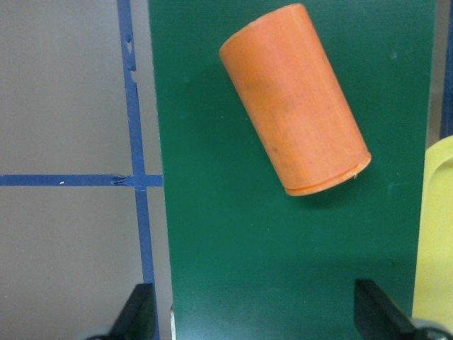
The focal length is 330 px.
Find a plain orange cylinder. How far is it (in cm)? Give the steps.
Position in the image: (276, 61)
Opposite edges: (257, 19), (331, 185)
Span in pixels = √((331 - 257)² + (185 - 19)²) = 182 px
True span ≈ 8.2 cm
Depth = focal length · true span / span in pixels = 330 · 8.2 / 182 = 14.9 cm
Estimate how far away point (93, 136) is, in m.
0.267
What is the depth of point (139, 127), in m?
0.262
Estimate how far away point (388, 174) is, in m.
0.184
